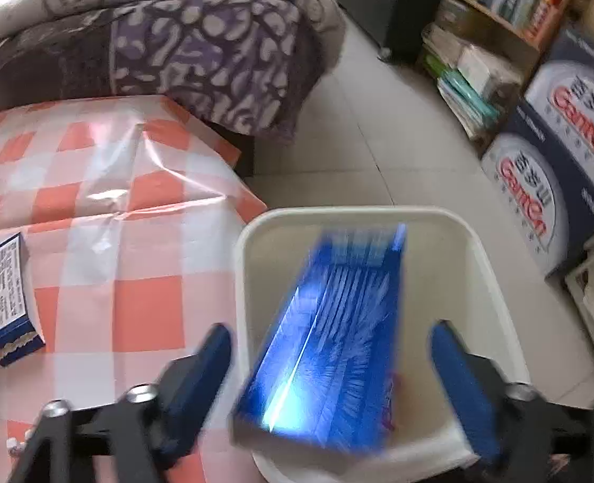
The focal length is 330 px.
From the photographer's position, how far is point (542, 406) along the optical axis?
5.7 cm

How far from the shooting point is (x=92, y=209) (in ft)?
0.84

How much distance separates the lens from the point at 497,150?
2.264 ft

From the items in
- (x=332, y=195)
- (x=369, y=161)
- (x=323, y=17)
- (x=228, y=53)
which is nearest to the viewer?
(x=228, y=53)

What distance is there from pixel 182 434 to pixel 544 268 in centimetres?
77.4

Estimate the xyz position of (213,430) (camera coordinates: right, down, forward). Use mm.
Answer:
(-56, 118, 177)

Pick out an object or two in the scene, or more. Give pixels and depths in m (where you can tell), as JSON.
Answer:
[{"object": "blue box", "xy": [333, 339]}, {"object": "stacked cartons", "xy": [567, 158], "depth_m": 0.482}, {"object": "bed", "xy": [153, 31], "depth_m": 0.352}, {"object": "white bin", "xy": [487, 275], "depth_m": 0.260}, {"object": "small blue carton", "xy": [10, 300]}]

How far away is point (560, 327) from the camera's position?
516 millimetres

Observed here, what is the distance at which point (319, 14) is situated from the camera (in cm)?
45.5

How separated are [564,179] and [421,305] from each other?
0.47 m

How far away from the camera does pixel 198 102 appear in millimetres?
425

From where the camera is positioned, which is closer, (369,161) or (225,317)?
(225,317)

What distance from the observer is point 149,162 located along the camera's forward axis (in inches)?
11.74

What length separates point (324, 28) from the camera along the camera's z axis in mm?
481

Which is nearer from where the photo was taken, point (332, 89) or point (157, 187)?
point (157, 187)

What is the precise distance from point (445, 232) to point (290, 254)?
15.3 cm

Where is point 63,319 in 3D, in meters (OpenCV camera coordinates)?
(-0.183, 0.059, 0.201)

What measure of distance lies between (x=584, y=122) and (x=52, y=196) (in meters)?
0.85
